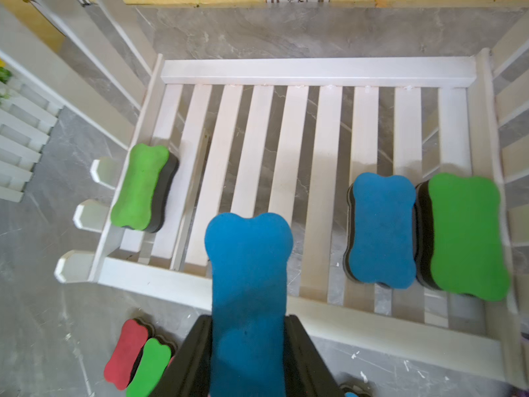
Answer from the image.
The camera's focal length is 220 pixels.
### Can the hand, opened 70 millimeters, get around the green eraser near x=140, y=186? Yes or no?
yes

### When you look at this picture and think about how far things are from the camera, which would you say is nearer, the green eraser near x=140, y=186 or the blue bone-shaped foam whiteboard eraser near x=249, y=260?
blue bone-shaped foam whiteboard eraser

### The white slatted two-tier shelf near x=318, y=72 is how far from the camera in mm? Just the number.
202

### how long is the green eraser near x=140, y=186 actually, not in the image
Use mm. Just the number.
70

